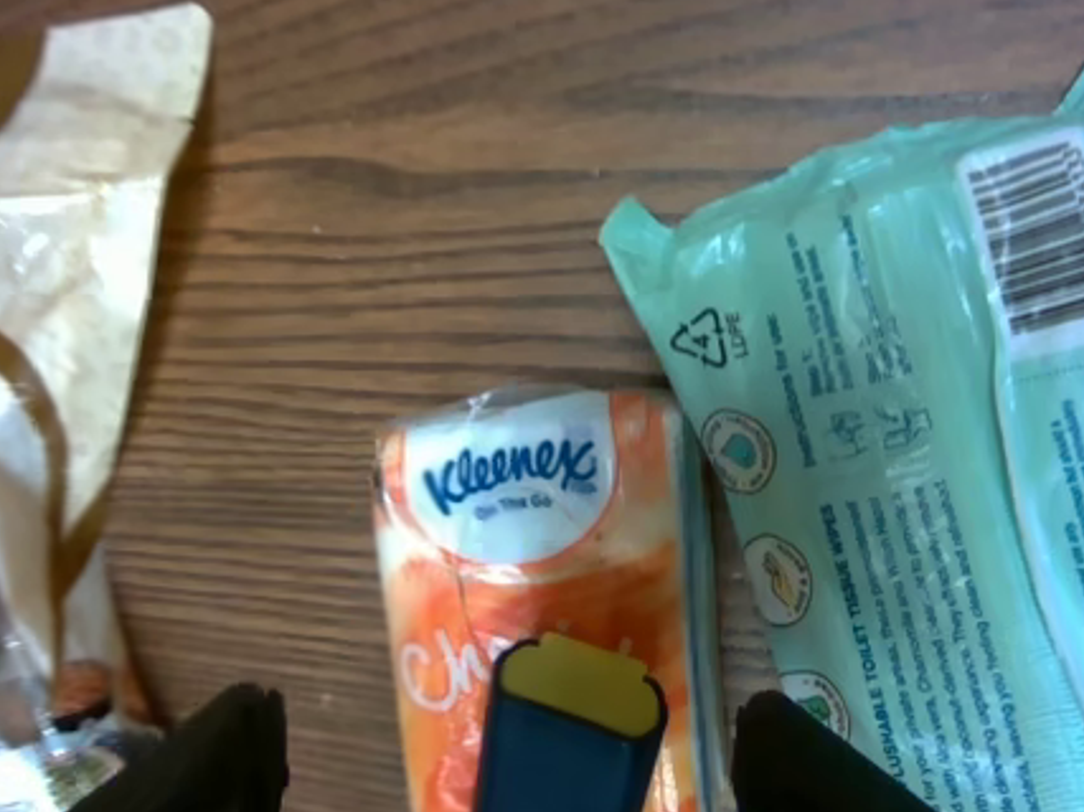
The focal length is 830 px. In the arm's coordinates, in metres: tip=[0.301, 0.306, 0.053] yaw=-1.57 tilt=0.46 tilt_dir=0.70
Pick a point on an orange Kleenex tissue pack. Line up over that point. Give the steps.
Orange Kleenex tissue pack: pixel (542, 518)
Going straight down, the gripper lands at: (557, 669)
Error right in the picture ≈ -0.006 m
Error up in the picture ≈ 0.018 m
Picture right, in the arm's axes = (cos(yaw), sin(yaw)) = (cos(-1.57), sin(-1.57)) = (0.001, -1.000)
Picture up, in the arm's axes = (-sin(yaw), cos(yaw)) = (1.000, 0.001)
Move = error right × picture right + error up × picture up = -0.006 × (0.001, -1.000) + 0.018 × (1.000, 0.001) = (0.018, 0.006) m
New position = tip + move = (0.301, 0.306) + (0.018, 0.006) = (0.319, 0.312) m
Distance to move = √(0.018² + 0.006²) = 0.019 m
Lined up before moving (within 0.02 m)? 0.019 < 0.02, so yes
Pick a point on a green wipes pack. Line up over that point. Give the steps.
Green wipes pack: pixel (915, 313)
Going straight down, the gripper lands at: (557, 669)
Error right in the picture ≈ 0.046 m
Error up in the picture ≈ 0.049 m
Picture right, in the arm's axes = (cos(yaw), sin(yaw)) = (cos(-1.57), sin(-1.57)) = (0.001, -1.000)
Picture up, in the arm's axes = (-sin(yaw), cos(yaw)) = (1.000, 0.001)
Move = error right × picture right + error up × picture up = 0.046 × (0.001, -1.000) + 0.049 × (1.000, 0.001) = (0.049, -0.046) m
New position = tip + move = (0.301, 0.306) + (0.049, -0.046) = (0.350, 0.260) m
Distance to move = √(0.049² + (-0.046)²) = 0.067 m
Lined up before moving (within 0.02 m)? 0.067 ≥ 0.02, so no
